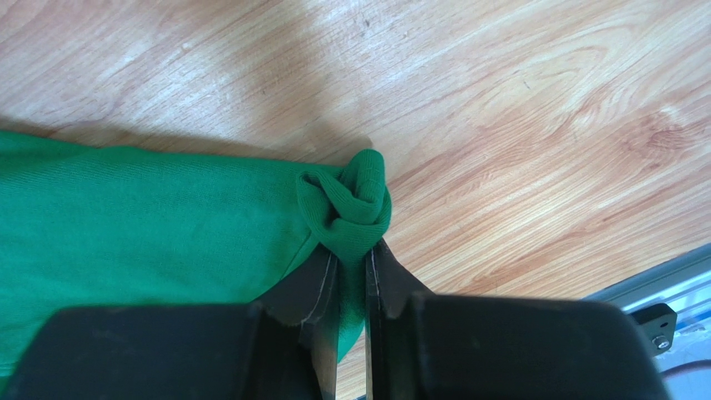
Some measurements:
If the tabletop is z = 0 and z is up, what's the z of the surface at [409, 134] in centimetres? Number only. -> 0
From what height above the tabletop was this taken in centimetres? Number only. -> 12
